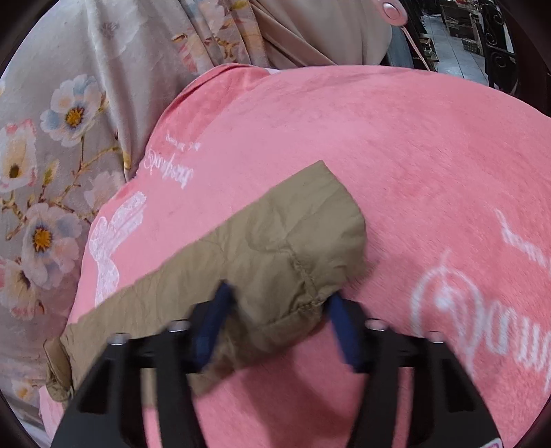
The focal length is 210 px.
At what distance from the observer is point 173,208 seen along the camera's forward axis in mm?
271

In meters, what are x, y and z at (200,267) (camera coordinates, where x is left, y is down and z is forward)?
(0.065, 0.031, 0.170)

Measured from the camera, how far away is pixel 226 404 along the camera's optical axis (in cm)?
11.4

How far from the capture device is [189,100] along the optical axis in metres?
0.409

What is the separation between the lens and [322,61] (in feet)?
1.598

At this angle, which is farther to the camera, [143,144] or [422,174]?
[143,144]

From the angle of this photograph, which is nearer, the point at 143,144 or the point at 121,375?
the point at 121,375

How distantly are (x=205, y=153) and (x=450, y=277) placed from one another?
337 mm

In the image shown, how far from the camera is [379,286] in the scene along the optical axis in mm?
114

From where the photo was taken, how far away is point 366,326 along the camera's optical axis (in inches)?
2.98

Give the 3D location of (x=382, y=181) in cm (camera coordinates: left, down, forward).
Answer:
(-8.1, -3.8, 14.7)

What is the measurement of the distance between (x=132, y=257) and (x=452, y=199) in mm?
382

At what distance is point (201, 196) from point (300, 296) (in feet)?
0.616

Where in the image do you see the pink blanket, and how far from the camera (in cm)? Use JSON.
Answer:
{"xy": [413, 155], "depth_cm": 14.3}

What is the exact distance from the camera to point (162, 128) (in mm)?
426

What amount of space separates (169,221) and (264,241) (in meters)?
0.173

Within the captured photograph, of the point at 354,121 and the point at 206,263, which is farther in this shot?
the point at 354,121

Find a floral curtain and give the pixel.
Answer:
(51, 155)

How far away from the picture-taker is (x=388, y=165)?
5.93 inches
